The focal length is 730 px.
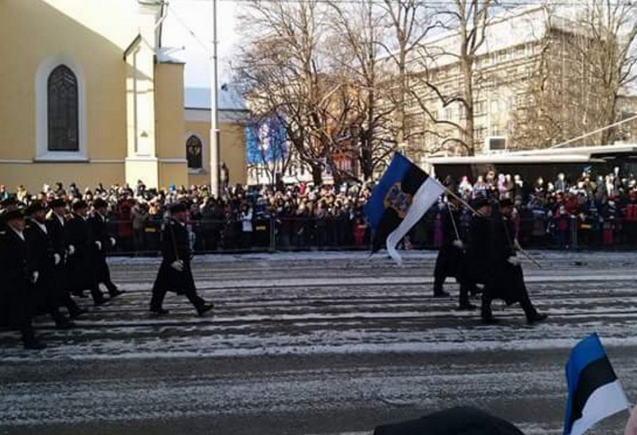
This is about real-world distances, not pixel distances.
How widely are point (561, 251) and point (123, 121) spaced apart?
22661 mm

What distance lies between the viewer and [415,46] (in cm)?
3991

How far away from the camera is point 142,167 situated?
35.3 metres

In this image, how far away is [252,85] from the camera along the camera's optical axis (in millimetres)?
37812

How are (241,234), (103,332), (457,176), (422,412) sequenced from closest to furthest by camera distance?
(422,412) → (103,332) → (241,234) → (457,176)

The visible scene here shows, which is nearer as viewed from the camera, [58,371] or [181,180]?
[58,371]

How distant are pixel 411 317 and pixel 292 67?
28.3 metres

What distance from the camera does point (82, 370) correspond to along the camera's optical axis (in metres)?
7.85

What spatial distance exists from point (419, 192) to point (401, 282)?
4.74 m

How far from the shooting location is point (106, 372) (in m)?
7.73

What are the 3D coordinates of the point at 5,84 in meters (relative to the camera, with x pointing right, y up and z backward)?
(-14.64, 6.21, -34.19)

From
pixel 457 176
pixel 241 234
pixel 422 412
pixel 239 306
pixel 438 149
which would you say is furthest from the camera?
pixel 438 149

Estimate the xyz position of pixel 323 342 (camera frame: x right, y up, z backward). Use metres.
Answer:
(0.06, -1.55, -9.05)

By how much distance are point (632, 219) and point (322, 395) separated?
19.0 metres

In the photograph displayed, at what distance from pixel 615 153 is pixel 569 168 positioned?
1766 mm

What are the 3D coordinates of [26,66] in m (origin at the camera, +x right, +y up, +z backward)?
(-13.75, 7.13, -34.47)

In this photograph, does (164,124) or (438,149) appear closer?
(164,124)

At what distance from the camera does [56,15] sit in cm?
3509

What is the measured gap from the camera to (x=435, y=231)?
2253 cm

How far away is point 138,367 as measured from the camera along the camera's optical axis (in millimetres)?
7930

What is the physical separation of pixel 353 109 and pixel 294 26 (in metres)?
5.74

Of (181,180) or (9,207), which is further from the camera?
(181,180)

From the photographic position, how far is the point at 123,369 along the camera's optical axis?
787cm
